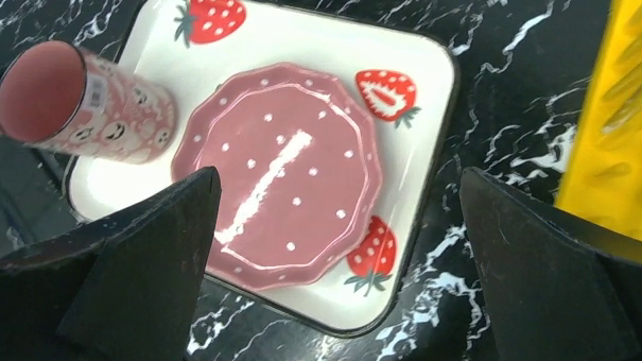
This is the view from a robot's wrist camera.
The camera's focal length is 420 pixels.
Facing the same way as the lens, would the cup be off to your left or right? left
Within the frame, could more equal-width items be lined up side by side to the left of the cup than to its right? no
